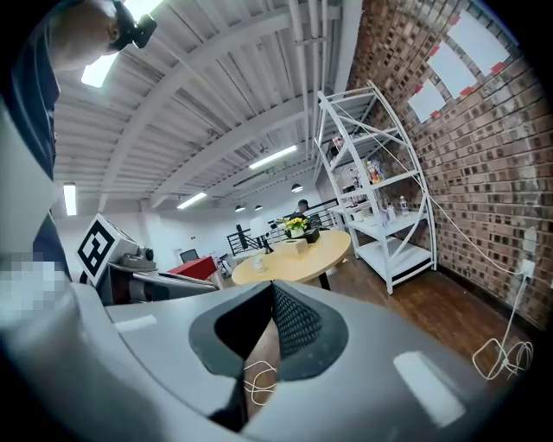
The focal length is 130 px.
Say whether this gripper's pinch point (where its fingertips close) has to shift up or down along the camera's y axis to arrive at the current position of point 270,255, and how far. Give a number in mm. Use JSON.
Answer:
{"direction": "down", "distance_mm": 248}

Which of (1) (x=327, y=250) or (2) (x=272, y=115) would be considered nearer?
(1) (x=327, y=250)

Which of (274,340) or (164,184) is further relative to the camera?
(164,184)

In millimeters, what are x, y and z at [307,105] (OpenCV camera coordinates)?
(475, -1747, 1626)

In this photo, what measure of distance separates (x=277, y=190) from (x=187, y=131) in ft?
11.30

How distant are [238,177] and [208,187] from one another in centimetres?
116.8

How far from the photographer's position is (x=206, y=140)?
219.9 cm

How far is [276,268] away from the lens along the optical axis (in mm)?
758

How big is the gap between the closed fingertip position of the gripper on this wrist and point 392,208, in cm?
130.2

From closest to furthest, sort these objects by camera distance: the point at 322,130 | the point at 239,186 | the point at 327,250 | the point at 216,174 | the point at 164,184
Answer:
the point at 327,250, the point at 322,130, the point at 164,184, the point at 216,174, the point at 239,186

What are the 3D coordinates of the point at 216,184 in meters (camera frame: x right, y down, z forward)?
(-2.107, -1.242, 4.342)

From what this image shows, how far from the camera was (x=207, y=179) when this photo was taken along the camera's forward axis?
374.5cm

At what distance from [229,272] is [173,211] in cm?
307.9

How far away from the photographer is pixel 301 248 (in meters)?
0.89

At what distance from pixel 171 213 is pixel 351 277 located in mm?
5164

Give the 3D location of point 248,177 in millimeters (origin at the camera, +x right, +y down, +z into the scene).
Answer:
(-967, -1466, 4420)

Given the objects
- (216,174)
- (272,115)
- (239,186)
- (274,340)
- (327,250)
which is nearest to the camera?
(327,250)

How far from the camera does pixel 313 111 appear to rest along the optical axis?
1.89 metres

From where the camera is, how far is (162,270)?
2900mm

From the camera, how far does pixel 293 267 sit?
2.301 ft

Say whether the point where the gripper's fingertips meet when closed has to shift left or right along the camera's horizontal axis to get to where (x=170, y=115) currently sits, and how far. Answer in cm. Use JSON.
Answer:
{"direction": "left", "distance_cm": 153.7}

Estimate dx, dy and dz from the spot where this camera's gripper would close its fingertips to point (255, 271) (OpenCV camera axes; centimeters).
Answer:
(-12.8, 28.3, 70.6)

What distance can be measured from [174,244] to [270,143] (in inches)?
165.02

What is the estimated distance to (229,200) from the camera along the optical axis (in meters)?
5.13

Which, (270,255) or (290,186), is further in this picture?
(290,186)

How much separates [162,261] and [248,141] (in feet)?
12.81

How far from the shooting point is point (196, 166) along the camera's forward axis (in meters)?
2.42
